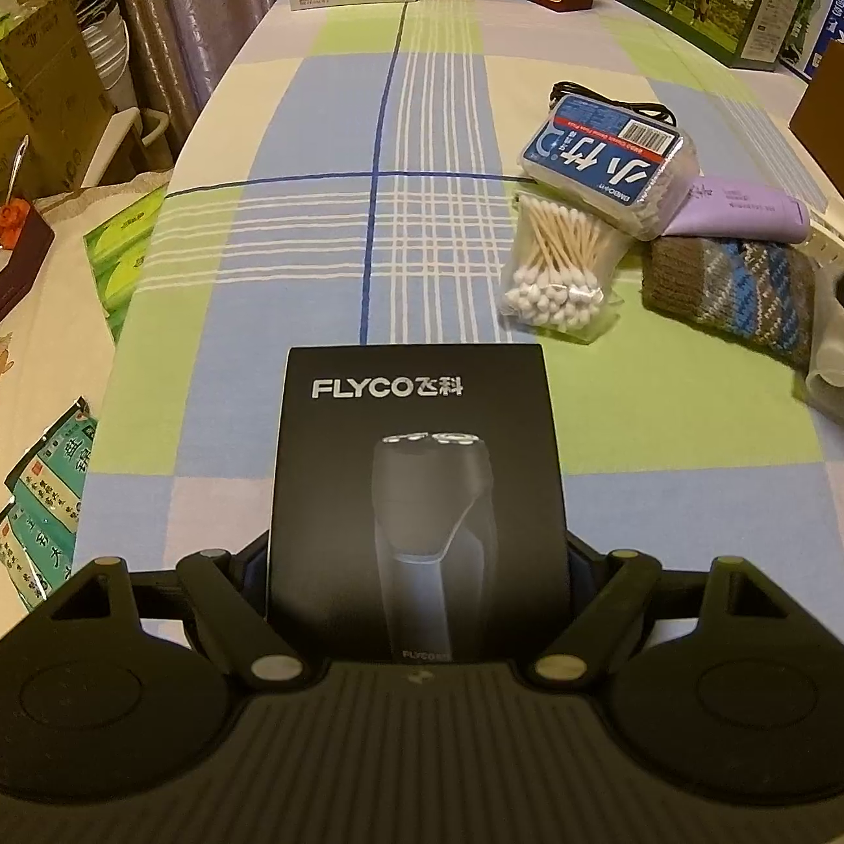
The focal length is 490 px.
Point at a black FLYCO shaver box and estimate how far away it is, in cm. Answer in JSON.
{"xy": [419, 520], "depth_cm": 11.1}
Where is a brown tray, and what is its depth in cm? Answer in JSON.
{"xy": [15, 282], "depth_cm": 53.5}
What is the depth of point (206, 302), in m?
0.206
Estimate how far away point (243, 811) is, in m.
0.034
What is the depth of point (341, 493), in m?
0.115
